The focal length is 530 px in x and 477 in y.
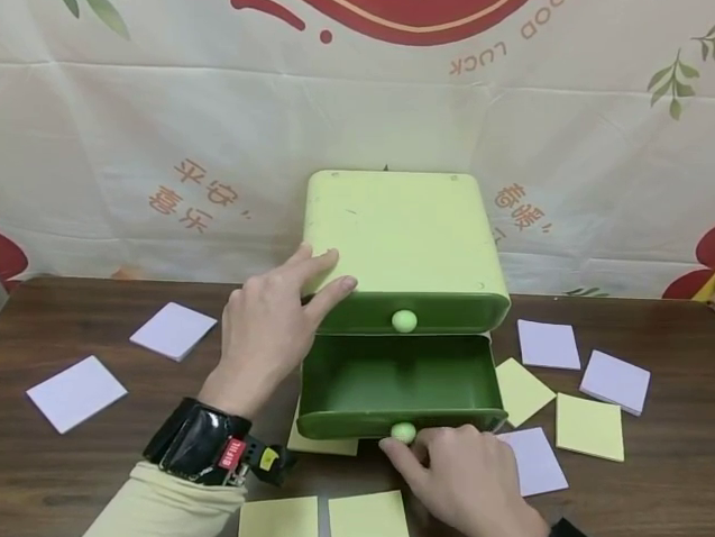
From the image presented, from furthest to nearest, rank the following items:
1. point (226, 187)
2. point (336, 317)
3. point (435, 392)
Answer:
1. point (226, 187)
2. point (435, 392)
3. point (336, 317)

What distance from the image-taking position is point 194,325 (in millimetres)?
699

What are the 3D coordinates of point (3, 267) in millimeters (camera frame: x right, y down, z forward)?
(-475, -1, 758)

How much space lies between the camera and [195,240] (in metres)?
0.700

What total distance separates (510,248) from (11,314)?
0.654 m

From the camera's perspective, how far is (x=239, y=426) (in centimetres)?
38.9

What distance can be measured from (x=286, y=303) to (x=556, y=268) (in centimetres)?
45.0

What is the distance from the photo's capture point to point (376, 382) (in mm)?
570

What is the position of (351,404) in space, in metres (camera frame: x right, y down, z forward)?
(-0.006, 0.154, 0.548)

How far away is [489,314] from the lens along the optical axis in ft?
1.660

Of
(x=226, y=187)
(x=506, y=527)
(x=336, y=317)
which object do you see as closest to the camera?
(x=506, y=527)

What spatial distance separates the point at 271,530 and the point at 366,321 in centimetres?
24.5

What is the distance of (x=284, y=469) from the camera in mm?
418

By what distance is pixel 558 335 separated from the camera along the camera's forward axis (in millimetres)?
709

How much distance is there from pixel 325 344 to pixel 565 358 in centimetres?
31.9

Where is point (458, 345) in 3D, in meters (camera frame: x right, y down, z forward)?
(0.115, 0.097, 0.601)

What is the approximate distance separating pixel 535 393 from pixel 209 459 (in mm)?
418

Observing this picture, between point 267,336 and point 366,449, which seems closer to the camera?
point 267,336

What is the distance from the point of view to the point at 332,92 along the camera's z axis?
1.748 ft

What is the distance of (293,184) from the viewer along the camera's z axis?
0.634 meters

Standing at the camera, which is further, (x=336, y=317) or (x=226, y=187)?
(x=226, y=187)

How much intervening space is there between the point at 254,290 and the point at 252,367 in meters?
0.072
